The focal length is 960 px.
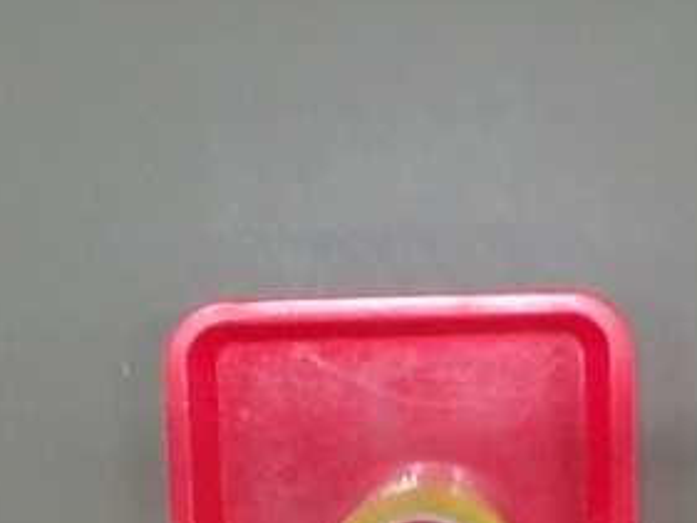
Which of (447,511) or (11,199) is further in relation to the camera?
(11,199)

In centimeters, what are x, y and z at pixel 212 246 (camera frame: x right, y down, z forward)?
(-7.9, -0.7, 58.3)

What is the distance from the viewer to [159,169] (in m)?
0.59

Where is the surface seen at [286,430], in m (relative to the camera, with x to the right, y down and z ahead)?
(-0.036, 0.100, 0.570)

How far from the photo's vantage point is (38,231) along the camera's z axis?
0.59 meters

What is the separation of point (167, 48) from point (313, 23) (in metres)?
0.09

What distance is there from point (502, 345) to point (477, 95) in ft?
0.48

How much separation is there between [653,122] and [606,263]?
8.7 cm

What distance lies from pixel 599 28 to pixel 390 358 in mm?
227

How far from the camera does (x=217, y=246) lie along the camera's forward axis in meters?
0.58

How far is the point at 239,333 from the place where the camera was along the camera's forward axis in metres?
0.56

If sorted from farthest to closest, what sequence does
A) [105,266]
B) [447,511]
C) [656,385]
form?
[105,266] > [656,385] > [447,511]

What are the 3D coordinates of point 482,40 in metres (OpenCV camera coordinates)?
(0.079, -0.127, 0.572)

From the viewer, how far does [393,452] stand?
563mm

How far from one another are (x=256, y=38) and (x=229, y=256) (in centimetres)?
12.7

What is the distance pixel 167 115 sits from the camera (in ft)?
1.94

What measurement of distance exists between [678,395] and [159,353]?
308 mm

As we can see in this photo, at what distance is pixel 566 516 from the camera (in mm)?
549

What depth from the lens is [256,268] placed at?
579mm

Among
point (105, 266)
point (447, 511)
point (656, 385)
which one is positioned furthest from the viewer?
point (105, 266)

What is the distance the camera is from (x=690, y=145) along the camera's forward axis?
0.56 metres

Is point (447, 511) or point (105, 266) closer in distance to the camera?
point (447, 511)
